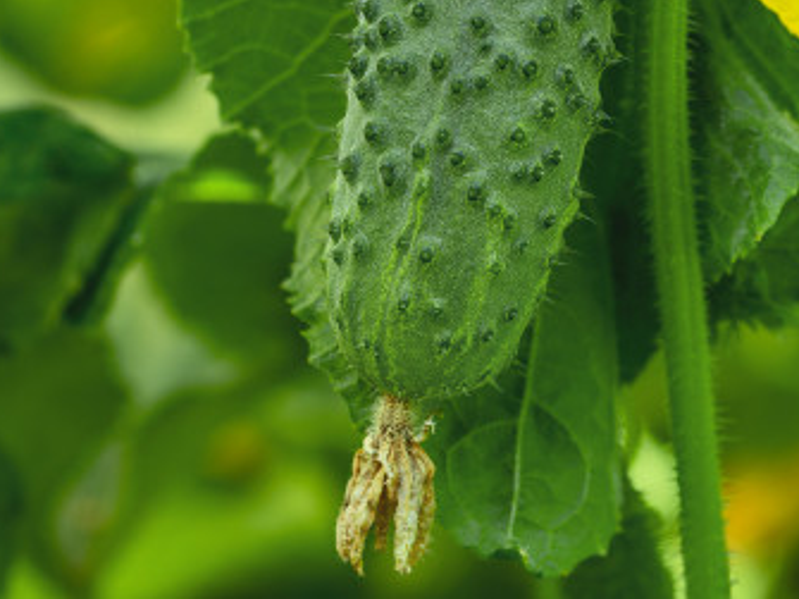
depth of the green leaf at (x=277, y=44)
39.8cm.
